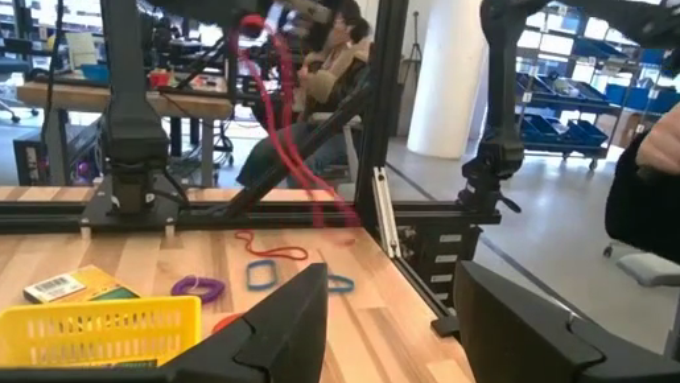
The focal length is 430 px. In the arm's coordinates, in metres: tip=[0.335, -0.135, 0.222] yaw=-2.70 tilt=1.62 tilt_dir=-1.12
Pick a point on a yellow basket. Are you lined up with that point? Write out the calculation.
Yellow basket: at (131, 333)
Where the gripper would land if it went straight down: below the image
Error right in the image ~ -0.190 m
Error up in the image ~ 0.227 m
Image right, in the arm's axes = (cos(yaw), sin(yaw)) = (cos(-2.70), sin(-2.70)) = (-0.904, -0.427)
Image up, in the arm's axes = (-sin(yaw), cos(yaw)) = (0.427, -0.904)
Move = error right * image right + error up * image up = -0.190 * (-0.904, -0.427) + 0.227 * (0.427, -0.904) = (0.269, -0.124) m
Target = tip + move = (0.335, -0.135) + (0.269, -0.124) = (0.604, -0.259) m
Distance to move = sqrt(0.269**2 + (-0.124)**2) = 0.296 m
Lined up (within 0.02 m)? 0.296 >= 0.02, so no
